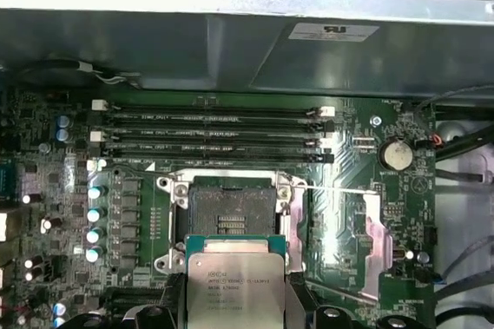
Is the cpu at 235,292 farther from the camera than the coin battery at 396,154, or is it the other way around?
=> coin battery
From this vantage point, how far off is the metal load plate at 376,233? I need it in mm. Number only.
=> 184
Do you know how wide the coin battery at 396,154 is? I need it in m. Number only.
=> 0.023
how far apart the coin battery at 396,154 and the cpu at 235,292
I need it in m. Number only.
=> 0.154
